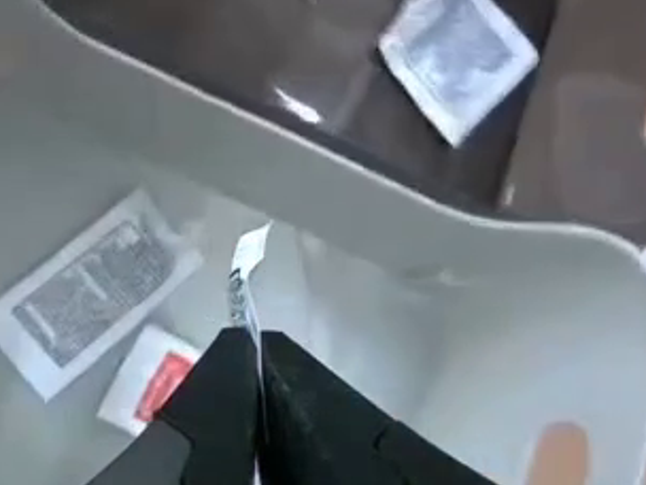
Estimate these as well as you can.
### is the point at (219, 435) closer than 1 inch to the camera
no

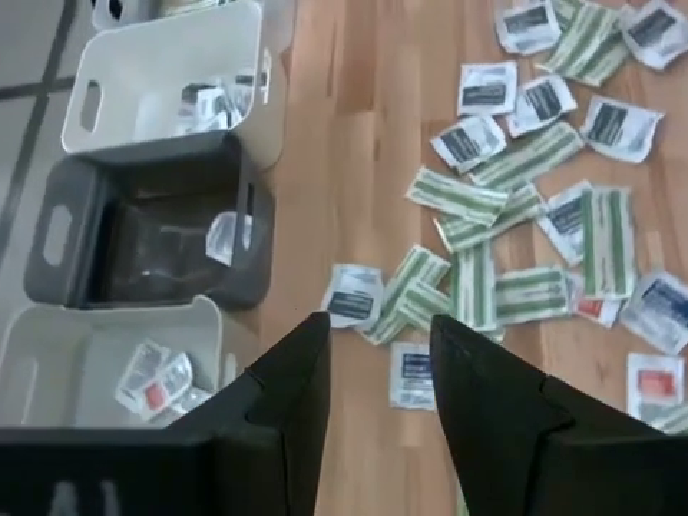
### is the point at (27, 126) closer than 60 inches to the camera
no

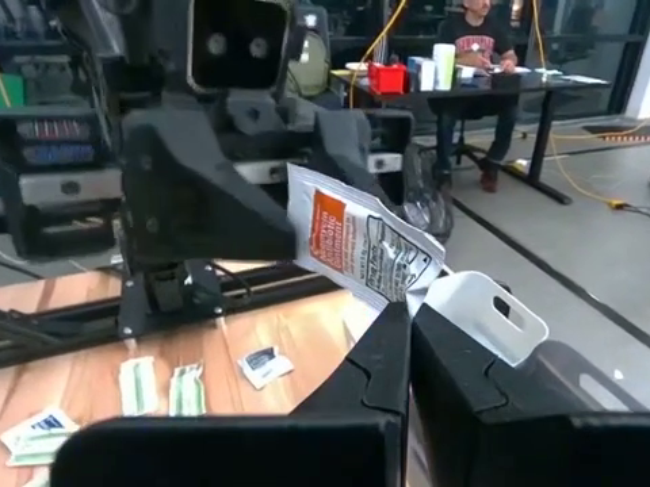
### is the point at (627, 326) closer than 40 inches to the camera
no

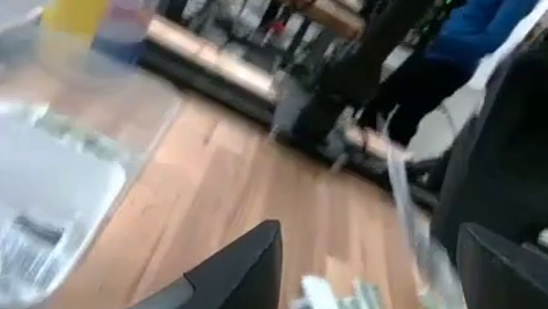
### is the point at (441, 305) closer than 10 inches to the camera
no

